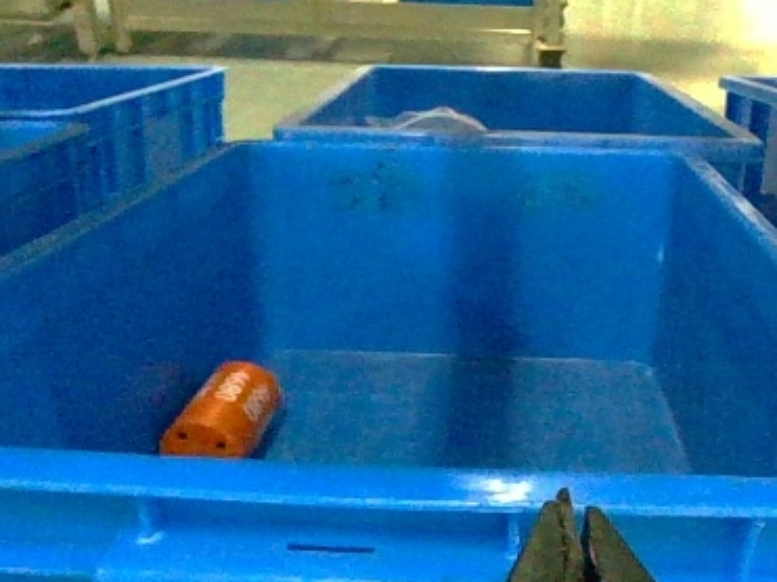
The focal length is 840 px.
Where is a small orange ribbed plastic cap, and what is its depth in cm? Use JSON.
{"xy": [223, 409], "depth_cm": 46.7}
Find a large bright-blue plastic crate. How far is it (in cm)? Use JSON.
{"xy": [415, 518], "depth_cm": 18.6}
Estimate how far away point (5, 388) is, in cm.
31.4
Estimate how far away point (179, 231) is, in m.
0.473
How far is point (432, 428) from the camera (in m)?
0.535
